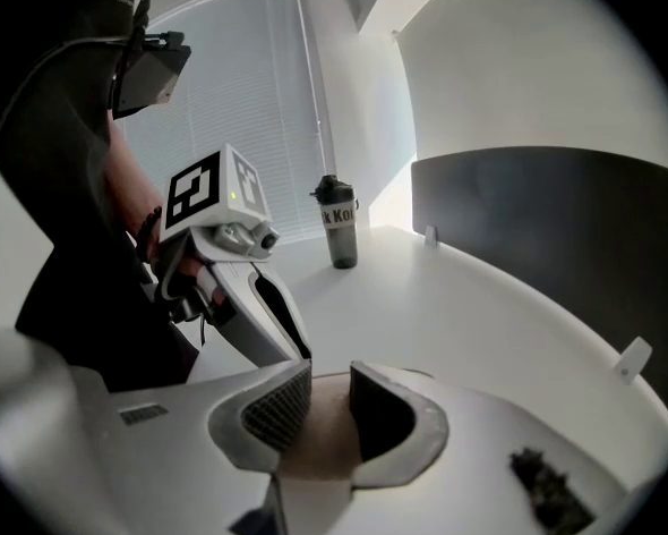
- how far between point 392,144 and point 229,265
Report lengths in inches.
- Roughly 33 in.
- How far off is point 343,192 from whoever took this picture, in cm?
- Around 34 cm.
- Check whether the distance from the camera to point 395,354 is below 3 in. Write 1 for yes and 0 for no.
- 0
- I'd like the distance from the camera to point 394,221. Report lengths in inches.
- Close to 32 in.
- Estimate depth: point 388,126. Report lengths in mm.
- Depth: 616 mm.
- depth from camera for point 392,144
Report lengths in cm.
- Its depth is about 65 cm.
